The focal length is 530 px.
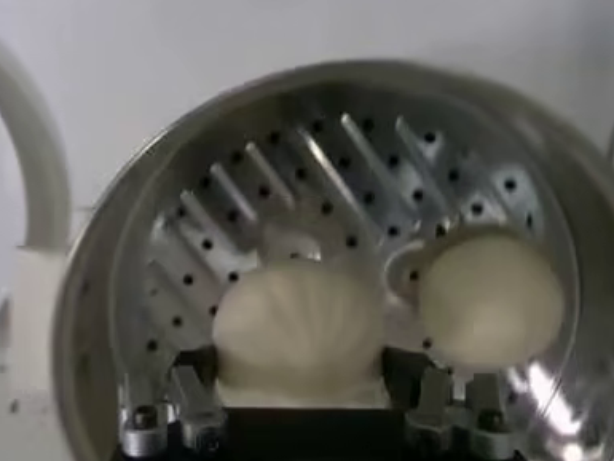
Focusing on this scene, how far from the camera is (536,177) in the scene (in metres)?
0.30

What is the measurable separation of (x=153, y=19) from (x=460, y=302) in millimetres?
315

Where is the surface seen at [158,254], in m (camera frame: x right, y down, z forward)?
(-0.087, 0.014, 0.305)

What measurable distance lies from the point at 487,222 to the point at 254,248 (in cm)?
13.5

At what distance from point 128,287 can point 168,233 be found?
0.04 m

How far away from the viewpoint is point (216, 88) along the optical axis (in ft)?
1.41

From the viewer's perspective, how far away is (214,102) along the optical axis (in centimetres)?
21.3

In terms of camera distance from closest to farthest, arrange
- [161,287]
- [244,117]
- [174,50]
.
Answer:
1. [244,117]
2. [161,287]
3. [174,50]

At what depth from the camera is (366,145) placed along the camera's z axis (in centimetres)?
29.5

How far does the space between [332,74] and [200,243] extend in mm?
135

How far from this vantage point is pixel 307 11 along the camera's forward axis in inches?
16.53

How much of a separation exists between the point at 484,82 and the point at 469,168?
89 millimetres

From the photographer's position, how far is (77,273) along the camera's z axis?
23.7 cm

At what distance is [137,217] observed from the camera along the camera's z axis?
0.946 feet

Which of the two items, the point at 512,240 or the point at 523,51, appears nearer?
the point at 512,240

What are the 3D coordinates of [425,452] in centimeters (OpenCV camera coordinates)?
(3.3, 6.3, 15.1)

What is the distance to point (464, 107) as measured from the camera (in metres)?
0.29

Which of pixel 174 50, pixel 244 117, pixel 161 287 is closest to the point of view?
pixel 244 117

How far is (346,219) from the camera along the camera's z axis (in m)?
0.30

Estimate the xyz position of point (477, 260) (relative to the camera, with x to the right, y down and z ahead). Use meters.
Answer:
(0.091, 0.016, 0.289)

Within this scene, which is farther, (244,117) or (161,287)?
(161,287)

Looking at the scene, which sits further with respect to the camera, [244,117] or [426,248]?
[426,248]

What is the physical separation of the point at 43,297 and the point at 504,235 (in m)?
0.25
